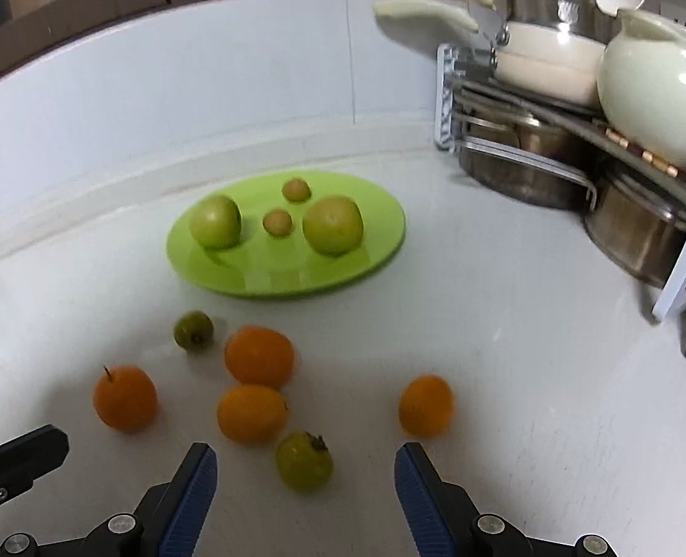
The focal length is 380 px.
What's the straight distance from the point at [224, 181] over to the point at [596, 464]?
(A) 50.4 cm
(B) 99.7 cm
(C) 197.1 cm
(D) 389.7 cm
(A) 50.4 cm
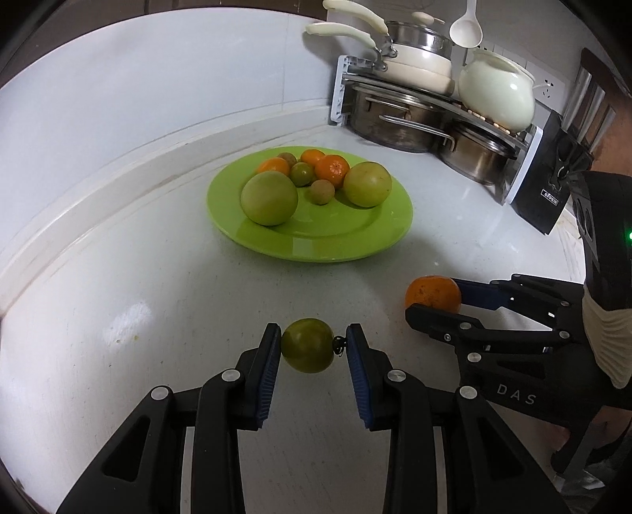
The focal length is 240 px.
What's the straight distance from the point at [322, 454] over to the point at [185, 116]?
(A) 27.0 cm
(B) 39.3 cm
(B) 39.3 cm
